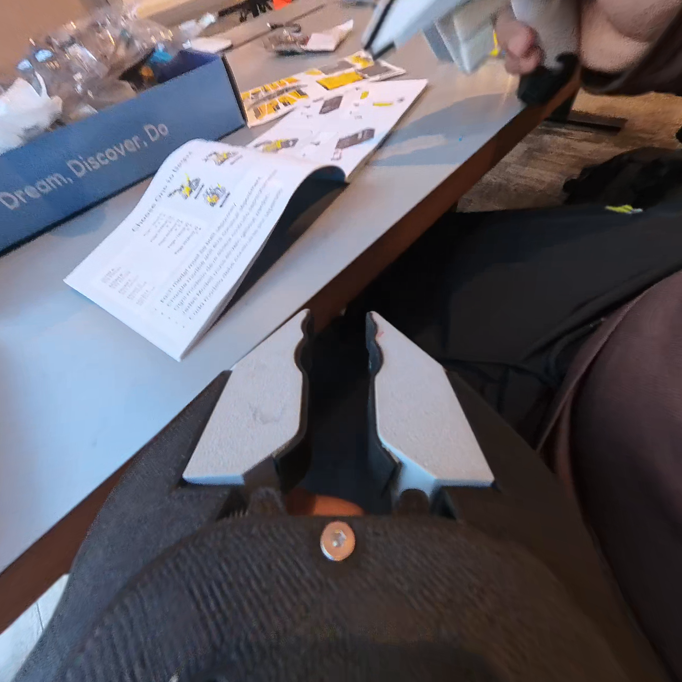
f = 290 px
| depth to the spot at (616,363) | 16.1 cm |
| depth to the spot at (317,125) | 28.7 cm |
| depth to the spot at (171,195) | 20.9 cm |
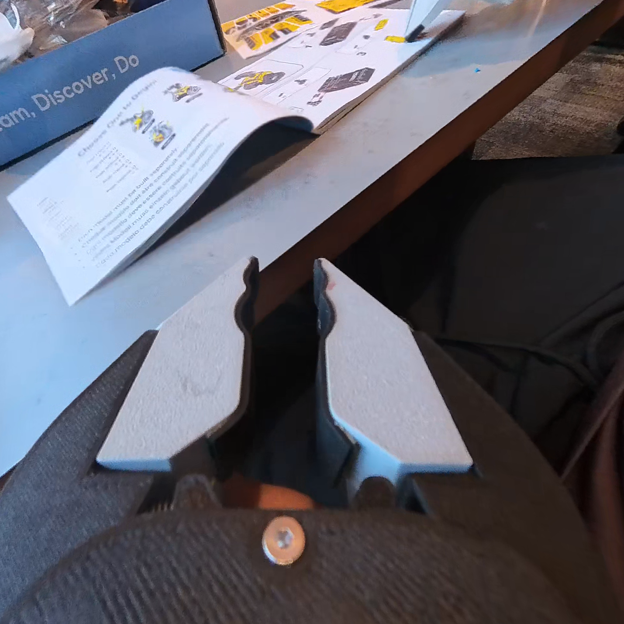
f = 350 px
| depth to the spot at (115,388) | 7.6 cm |
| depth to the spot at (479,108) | 22.2 cm |
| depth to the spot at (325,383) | 8.0 cm |
